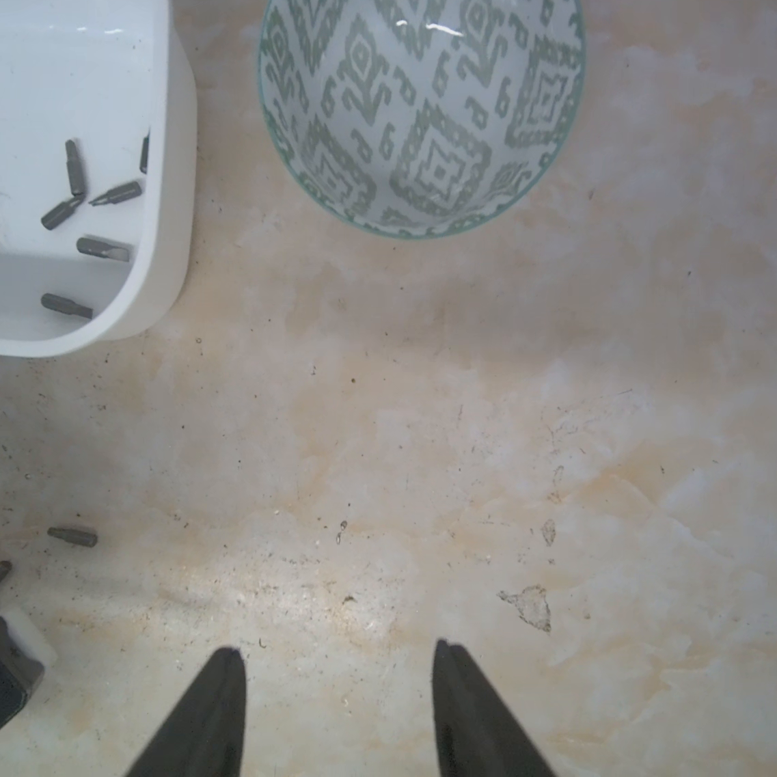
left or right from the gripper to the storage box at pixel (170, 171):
left
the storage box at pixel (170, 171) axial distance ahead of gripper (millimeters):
134
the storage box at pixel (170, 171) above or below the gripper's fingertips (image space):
above
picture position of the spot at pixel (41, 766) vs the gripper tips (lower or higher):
lower
